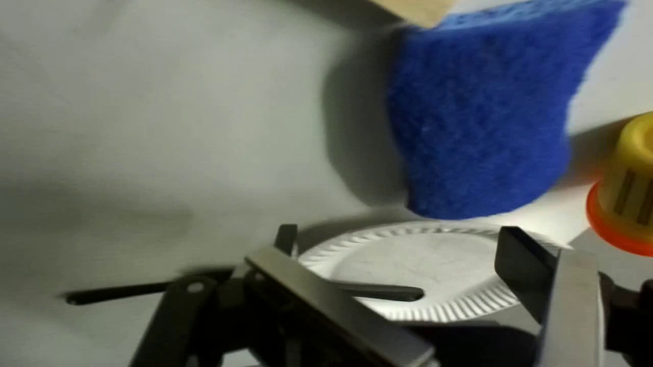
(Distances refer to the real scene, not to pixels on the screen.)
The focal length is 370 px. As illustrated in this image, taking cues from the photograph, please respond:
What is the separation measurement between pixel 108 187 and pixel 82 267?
12.1cm

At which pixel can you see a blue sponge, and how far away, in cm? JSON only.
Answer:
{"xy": [484, 117], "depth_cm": 14.3}

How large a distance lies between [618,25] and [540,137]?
0.045 m

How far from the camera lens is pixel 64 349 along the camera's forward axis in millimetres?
442

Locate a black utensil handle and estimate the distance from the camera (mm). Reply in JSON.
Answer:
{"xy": [387, 292], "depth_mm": 347}

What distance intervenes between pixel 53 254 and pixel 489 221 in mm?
296

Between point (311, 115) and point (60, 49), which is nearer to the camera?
point (60, 49)

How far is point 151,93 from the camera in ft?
0.482

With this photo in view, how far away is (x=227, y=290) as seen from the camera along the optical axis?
0.110 meters

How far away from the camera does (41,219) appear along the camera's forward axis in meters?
0.219

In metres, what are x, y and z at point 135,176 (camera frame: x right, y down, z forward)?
(-0.098, -0.004, 0.190)

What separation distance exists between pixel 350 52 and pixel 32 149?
14.8cm

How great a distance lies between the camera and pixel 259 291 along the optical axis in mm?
104

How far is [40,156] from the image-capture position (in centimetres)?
17.3

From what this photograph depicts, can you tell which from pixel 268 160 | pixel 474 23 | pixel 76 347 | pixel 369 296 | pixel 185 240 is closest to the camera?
pixel 474 23

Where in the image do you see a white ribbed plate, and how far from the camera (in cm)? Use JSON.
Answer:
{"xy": [433, 260], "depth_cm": 30.7}

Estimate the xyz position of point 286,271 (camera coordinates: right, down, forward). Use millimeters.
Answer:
(-13, 26, 112)

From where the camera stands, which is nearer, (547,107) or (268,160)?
(547,107)

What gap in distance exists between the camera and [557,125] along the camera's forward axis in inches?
5.96

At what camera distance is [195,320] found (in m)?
0.089
